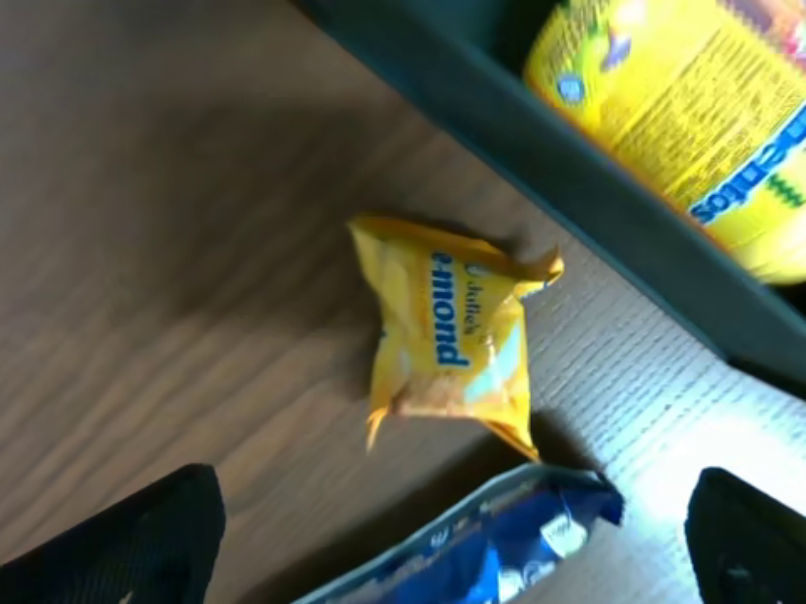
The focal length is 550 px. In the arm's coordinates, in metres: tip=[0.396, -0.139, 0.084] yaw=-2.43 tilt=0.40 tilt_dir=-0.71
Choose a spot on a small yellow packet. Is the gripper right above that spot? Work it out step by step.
Small yellow packet: pixel (447, 336)
Going straight down, the gripper lands at: (460, 411)
Offset right in the image ~ -0.004 m
Offset up in the image ~ 0.022 m
Image right, in the arm's axes = (cos(yaw), sin(yaw)) = (cos(-2.43), sin(-2.43)) = (-0.757, -0.653)
Image up, in the arm's axes = (-sin(yaw), cos(yaw)) = (0.653, -0.757)
Move = offset right * image right + offset up * image up = -0.004 * (-0.757, -0.653) + 0.022 * (0.653, -0.757) = (0.017, -0.014) m
New position = tip + move = (0.396, -0.139) + (0.017, -0.014) = (0.413, -0.153) m
Length of the move = sqrt(0.017**2 + (-0.014)**2) = 0.022 m
Lined up (within 0.02 m)? 0.022 >= 0.02, so no
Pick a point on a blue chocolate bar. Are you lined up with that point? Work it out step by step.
Blue chocolate bar: pixel (487, 537)
Going straight down, the gripper lands at: (460, 411)
Offset right in the image ~ 0.008 m
Offset up in the image ~ -0.043 m
Image right, in the arm's axes = (cos(yaw), sin(yaw)) = (cos(-2.43), sin(-2.43)) = (-0.757, -0.653)
Image up, in the arm's axes = (-sin(yaw), cos(yaw)) = (0.653, -0.757)
Move = offset right * image right + offset up * image up = 0.008 * (-0.757, -0.653) + (-0.043) * (0.653, -0.757) = (-0.034, 0.027) m
New position = tip + move = (0.396, -0.139) + (-0.034, 0.027) = (0.362, -0.112) m
Length of the move = sqrt((-0.034)**2 + 0.027**2) = 0.043 m
Lined up (within 0.02 m)? 0.043 >= 0.02, so no
